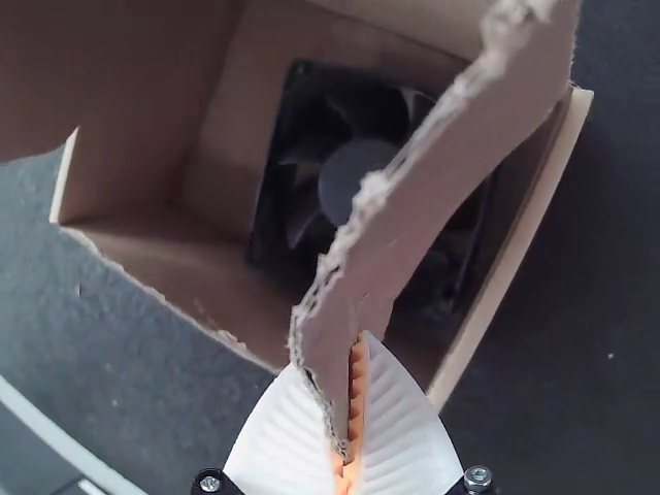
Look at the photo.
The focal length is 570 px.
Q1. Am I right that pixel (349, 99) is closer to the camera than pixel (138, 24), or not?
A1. No

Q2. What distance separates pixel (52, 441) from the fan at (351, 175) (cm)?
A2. 31.7 centimetres

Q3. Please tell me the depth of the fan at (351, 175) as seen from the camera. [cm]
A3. 23.8 centimetres

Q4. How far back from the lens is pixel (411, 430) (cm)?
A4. 11.9 centimetres

